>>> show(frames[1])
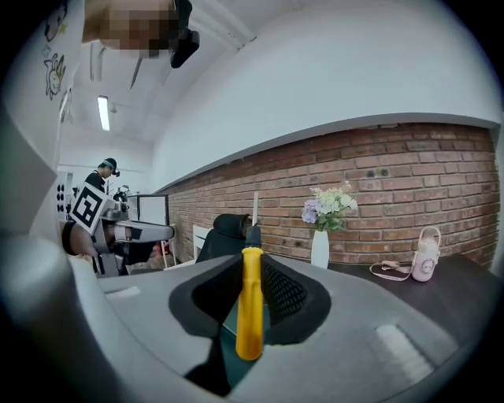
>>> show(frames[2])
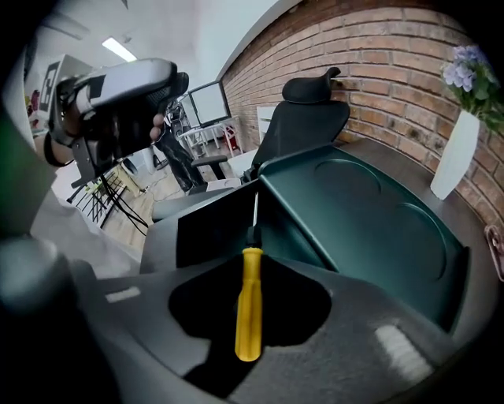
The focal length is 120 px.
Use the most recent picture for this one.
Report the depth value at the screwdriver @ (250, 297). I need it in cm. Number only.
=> 9.2
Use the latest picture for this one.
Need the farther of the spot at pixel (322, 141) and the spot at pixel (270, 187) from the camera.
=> spot at pixel (322, 141)
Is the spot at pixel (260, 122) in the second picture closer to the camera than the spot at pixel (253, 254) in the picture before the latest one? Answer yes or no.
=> no
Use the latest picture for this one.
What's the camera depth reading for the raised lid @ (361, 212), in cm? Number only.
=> 8.4
